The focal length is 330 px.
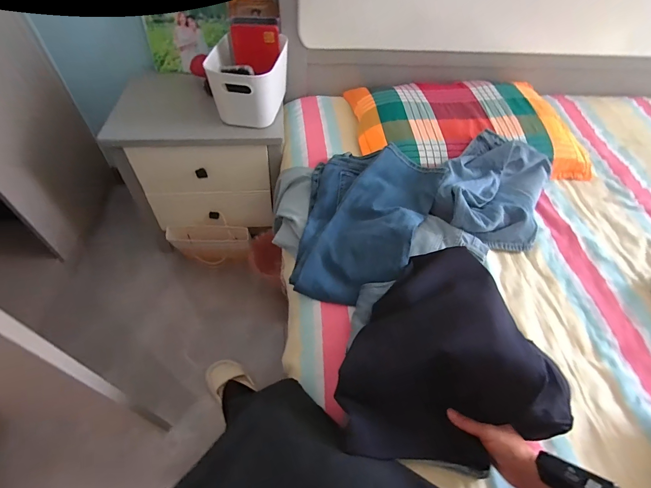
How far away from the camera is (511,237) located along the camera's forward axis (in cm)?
77.0

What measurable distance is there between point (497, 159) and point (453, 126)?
0.160m

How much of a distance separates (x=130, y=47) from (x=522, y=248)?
148.0cm

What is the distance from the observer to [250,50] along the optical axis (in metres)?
0.878

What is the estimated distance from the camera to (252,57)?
89.1 centimetres

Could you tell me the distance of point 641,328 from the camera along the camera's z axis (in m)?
0.668

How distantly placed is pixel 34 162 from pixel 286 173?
2.437 feet

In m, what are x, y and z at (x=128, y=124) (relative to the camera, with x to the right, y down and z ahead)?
(-0.522, -0.317, 0.888)

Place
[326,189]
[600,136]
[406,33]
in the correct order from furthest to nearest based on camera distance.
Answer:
[406,33] > [600,136] > [326,189]

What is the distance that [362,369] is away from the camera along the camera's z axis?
0.486 m

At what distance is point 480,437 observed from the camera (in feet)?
1.522

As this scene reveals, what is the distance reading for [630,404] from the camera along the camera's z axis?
578 millimetres

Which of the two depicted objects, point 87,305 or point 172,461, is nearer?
point 172,461

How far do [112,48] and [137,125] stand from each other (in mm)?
564

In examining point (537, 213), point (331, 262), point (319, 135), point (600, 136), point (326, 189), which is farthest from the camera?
point (600, 136)

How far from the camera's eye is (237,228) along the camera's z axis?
105.8 cm

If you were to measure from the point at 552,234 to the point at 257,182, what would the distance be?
805 millimetres

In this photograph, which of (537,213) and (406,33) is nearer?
(537,213)

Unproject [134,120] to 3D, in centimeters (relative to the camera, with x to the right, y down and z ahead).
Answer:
(-51.3, -33.2, 89.9)

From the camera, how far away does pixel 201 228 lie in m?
1.033

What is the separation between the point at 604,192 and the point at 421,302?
0.744m

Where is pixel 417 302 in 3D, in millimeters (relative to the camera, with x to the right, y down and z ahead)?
(155, 98, 561)

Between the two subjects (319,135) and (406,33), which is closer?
(319,135)
